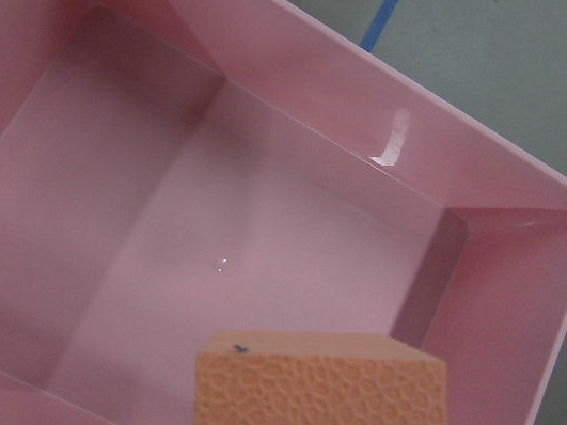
Can you tell how far the spot at pixel 10,279 is from the camera?
1) 0.186m 2) 0.285m

2) 0.285m

the camera and the spot at pixel 299,53 less than 0.6m apart?
1) Yes 2) No

1) Yes

depth of the spot at pixel 235,76
1) 0.320m 2) 0.625m

1) 0.320m

Compute the depth of the spot at pixel 16,266 in camera coordinates.
1) 0.201m 2) 0.141m 3) 0.407m 4) 0.286m

4) 0.286m

the depth at the spot at pixel 189,391?
1) 0.307m 2) 0.901m 3) 0.526m

1) 0.307m

The spot at pixel 87,136 further away than the spot at pixel 410,272?
1) No 2) Yes

1) No

